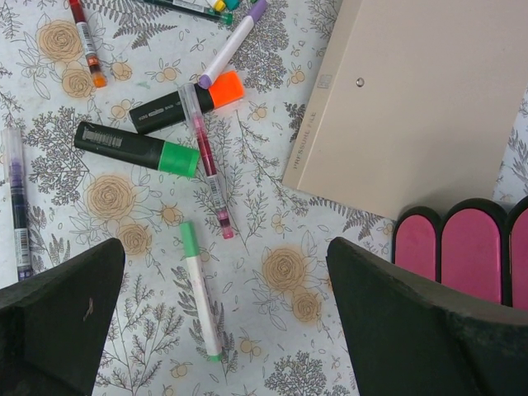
**Coming at the purple pen at (13, 157) from the side opposite the gripper: is that from the right or left in the image?**
left

**If this image were rotated 180 degrees, on which side of the red pen at (78, 16) would the green cap at (178, 162) be, right or left?**
left

**If the camera image were mistakenly flipped horizontally, would the tan binder appear to the left or right of the gripper?**
left

**In a top-to-bottom list of what's in the photo, would the red pen at (78, 16) be placed after the green cap at (178, 162)?**
no

**If this photo were printed on thin paper and viewed through the back against a light, would the purple pen at (13, 157) appear to the left or right of the green cap at (178, 162)?**
right

**Suppose someone mistakenly exchanged the positions of the red pen at (78, 16) and the tan binder. Would the red pen at (78, 16) end up on the left or right of the tan binder from this camera's view?**
right

